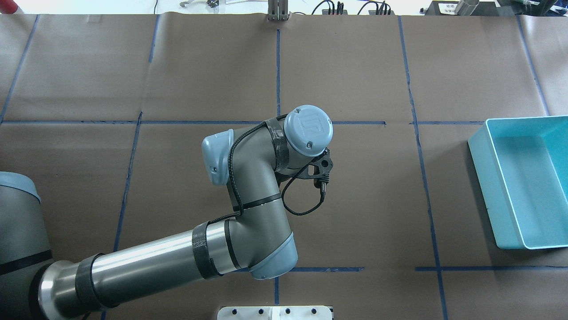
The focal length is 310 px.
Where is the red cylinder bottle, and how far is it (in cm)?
(6, 6), 114.1 cm
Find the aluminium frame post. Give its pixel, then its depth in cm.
(277, 10), 99.1 cm
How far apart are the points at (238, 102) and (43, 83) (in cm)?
59.0
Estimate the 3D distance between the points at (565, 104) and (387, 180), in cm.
61.5
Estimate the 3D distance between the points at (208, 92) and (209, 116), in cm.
8.5
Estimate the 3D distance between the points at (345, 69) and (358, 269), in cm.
59.0
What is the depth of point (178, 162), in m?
0.85
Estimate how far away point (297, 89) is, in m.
0.94
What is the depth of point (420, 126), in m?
0.90
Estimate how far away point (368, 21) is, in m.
1.03
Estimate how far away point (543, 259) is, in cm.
77.0
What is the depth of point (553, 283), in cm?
75.6
